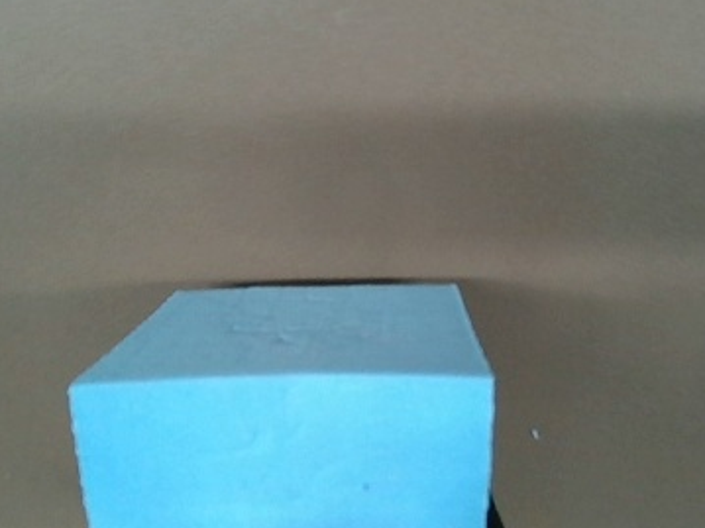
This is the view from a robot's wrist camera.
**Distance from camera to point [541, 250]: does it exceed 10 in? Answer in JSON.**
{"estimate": false}

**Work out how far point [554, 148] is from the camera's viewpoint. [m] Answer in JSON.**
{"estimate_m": 0.169}

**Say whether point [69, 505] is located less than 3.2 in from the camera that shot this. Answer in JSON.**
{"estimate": false}

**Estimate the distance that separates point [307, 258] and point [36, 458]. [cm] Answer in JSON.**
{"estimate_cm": 9.1}

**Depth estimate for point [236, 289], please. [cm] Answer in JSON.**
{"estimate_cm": 17.7}

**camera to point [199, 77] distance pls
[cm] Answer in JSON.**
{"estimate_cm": 16.8}

